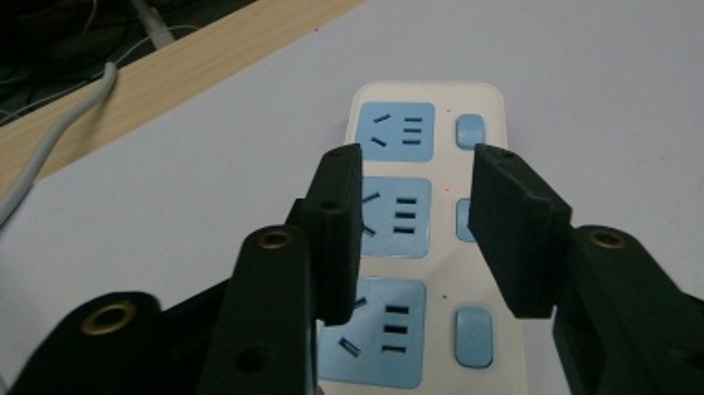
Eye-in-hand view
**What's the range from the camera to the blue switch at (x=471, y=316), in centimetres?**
~12.9cm

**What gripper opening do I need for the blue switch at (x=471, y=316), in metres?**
~0.012m

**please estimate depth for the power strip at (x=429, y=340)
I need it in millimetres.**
~128mm

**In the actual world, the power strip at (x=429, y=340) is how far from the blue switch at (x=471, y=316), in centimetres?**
~1.6cm

